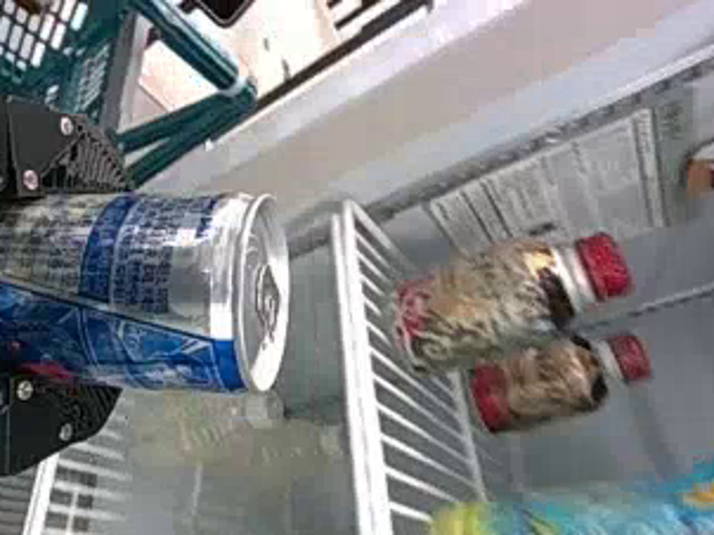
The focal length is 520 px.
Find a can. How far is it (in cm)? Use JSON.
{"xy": [121, 289], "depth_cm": 12.2}
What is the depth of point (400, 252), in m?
0.40
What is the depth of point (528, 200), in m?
0.37
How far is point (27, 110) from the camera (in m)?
0.14
